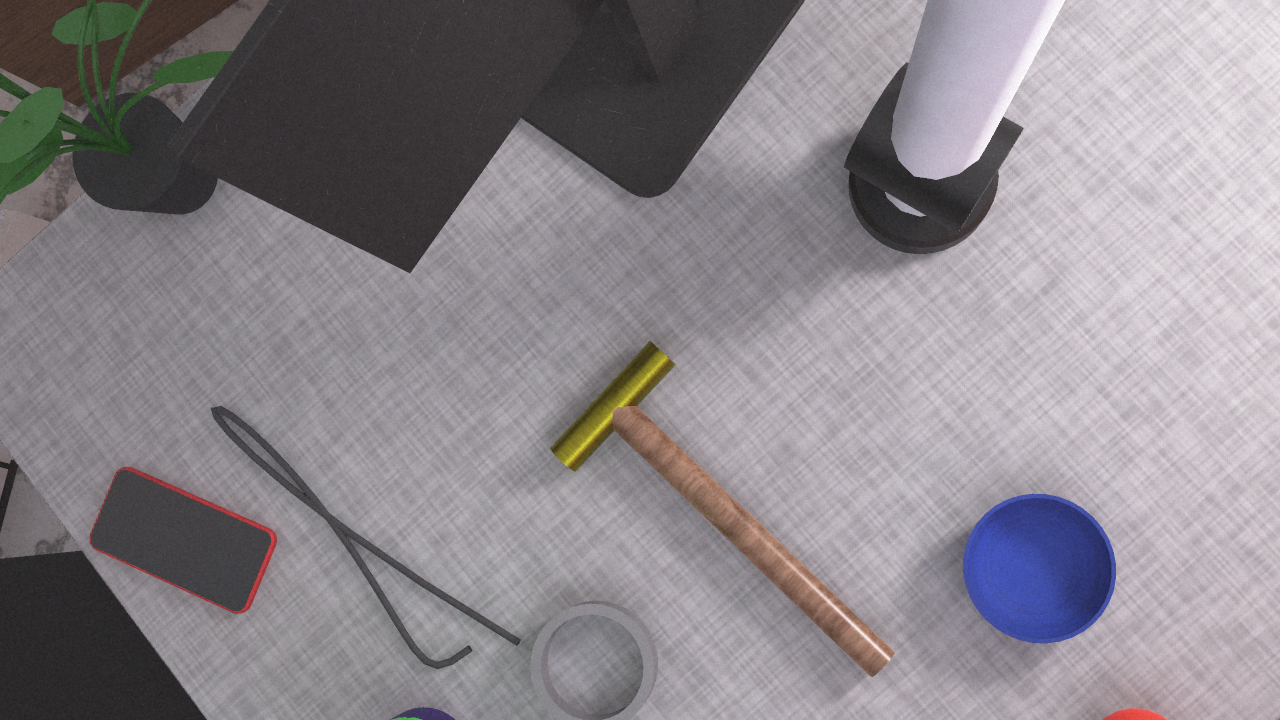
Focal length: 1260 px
Distance of the spot at pixel (x=191, y=116) from the lens (cm)? Round it. Just the number.

54

I want to know how far the bowl at (x=1039, y=568) is from the camera. (in cm) Round it. Just the number.

90

Which one is less deep in the scene, the spot at pixel (x=178, y=72) or the phone at (x=183, y=540)?

spot at pixel (x=178, y=72)

dist the spot at pixel (x=178, y=72) to the phone at (x=183, y=540) (cm)? Round it. Just the number.

37

Is the camera more than 200 centimeters away from the spot at pixel (x=365, y=572)? Answer yes or no.

No.

Less than 200 centimeters between the lens and the hammer at (x=712, y=501)? Answer yes or no.

Yes.

The spot at pixel (x=643, y=170) closer than 50 centimeters to the lens? Answer yes or no.

No.

